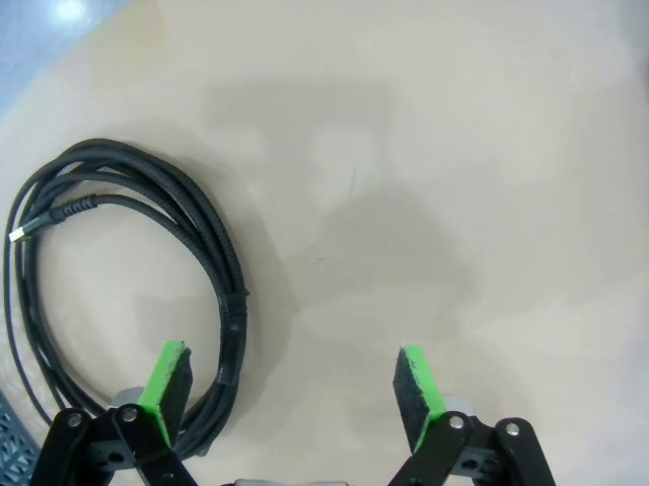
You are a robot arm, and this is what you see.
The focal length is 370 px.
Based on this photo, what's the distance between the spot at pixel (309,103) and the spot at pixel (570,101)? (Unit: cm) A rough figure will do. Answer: Best guess: 12 centimeters.
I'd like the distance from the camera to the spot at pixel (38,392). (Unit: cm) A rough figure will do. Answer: The spot at pixel (38,392) sits about 19 centimeters away.
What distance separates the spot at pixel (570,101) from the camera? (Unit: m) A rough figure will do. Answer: 0.14 meters.
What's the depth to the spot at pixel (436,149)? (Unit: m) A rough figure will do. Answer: 0.14 meters from the camera.
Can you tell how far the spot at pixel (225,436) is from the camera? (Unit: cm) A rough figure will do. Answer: Maybe 18 centimeters.
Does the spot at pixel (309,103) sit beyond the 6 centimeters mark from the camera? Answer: Yes
